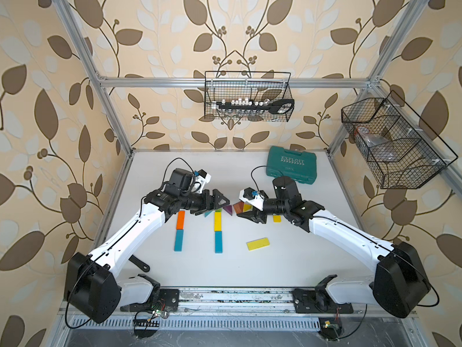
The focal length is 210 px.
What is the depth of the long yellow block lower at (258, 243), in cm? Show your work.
Edges: (247, 246), (269, 240)
Actual size ~ 9.6 cm
Apparent size = sqrt((269 - 247)**2 + (246 - 240)**2) = 23 px
Depth = focal length * actual size / apparent size = 210 * 9.6 / 23 = 87.7 cm
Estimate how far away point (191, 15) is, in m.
0.761
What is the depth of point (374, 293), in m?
0.460
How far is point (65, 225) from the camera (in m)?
0.771
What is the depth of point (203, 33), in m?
0.800
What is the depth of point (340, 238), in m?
0.510
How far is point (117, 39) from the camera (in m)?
0.825
